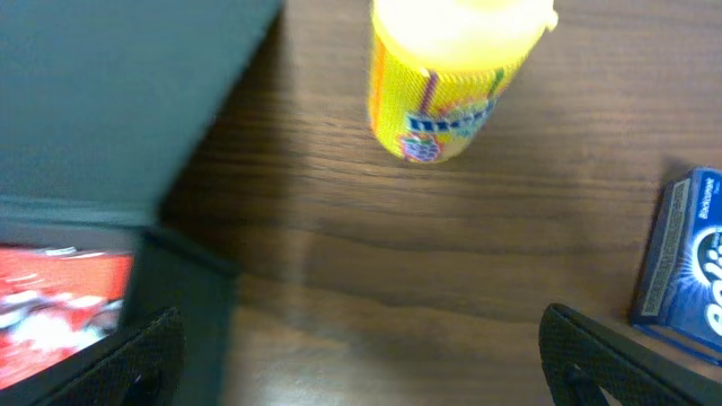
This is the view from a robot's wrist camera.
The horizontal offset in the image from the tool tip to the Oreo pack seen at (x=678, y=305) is 0.130 m right.
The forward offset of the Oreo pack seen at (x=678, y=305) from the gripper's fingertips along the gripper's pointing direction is 0.045 m.
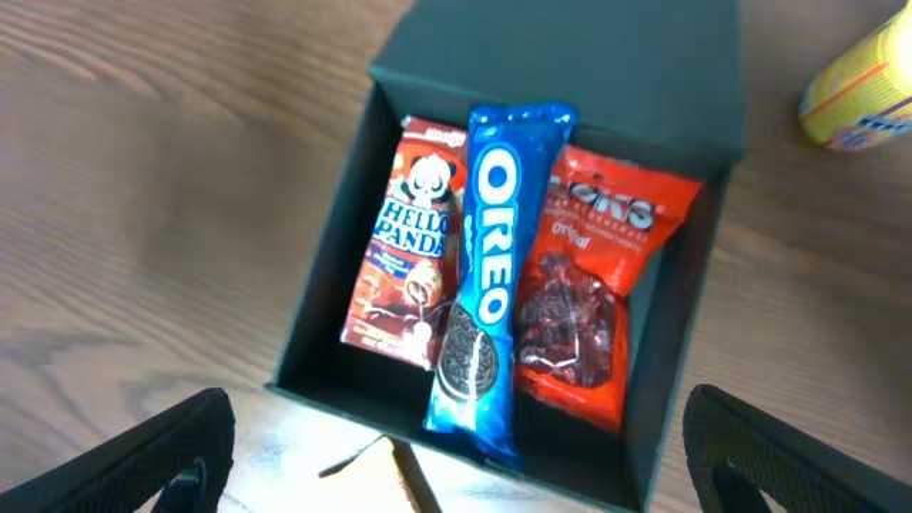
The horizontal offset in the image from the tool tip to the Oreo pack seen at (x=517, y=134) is 0.032 m right.
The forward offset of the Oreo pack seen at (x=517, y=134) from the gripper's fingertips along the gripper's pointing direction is 0.167 m.
